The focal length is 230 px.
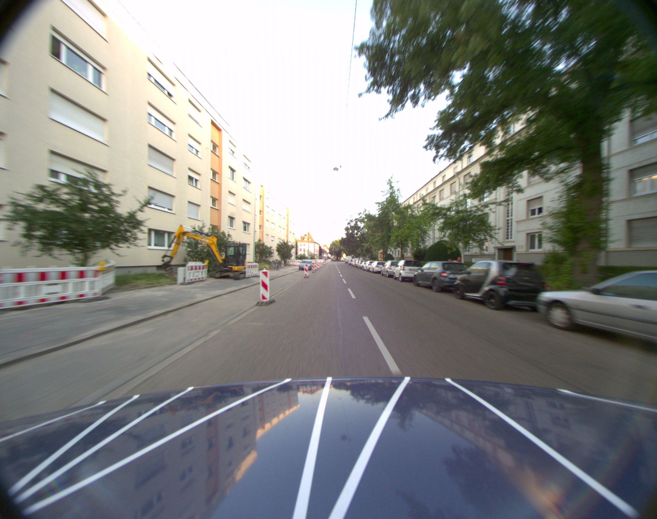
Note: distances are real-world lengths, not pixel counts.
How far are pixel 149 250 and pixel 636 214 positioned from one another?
98.4ft

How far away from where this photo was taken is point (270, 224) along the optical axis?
153 ft

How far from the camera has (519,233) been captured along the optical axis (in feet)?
72.4

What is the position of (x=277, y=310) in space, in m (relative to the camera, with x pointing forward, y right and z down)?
(7.72, -1.74, 1.63)

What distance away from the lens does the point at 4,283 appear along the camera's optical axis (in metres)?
5.70

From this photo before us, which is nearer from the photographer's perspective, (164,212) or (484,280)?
(484,280)

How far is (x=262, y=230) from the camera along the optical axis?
43240 millimetres

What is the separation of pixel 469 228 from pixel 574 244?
850 cm

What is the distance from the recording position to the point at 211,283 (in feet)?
46.5

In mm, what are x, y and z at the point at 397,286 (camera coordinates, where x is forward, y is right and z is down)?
(14011, 4129, 1459)

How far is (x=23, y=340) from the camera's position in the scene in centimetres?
442

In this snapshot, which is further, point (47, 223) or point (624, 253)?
point (624, 253)

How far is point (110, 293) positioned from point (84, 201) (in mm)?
3578

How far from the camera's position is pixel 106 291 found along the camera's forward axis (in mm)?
8725

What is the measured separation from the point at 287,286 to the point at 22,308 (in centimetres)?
980

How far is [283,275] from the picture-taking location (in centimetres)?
2178

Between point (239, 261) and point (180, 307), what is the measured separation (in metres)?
8.75

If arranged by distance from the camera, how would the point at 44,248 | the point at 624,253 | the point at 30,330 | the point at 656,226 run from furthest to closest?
1. the point at 624,253
2. the point at 656,226
3. the point at 44,248
4. the point at 30,330

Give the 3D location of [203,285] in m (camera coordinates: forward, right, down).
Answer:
(13.31, -7.26, 1.33)

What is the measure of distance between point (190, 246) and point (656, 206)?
3041 centimetres

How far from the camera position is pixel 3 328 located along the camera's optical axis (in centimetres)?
508

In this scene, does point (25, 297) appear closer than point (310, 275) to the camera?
Yes

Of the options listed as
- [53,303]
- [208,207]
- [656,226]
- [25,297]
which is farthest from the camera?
[208,207]
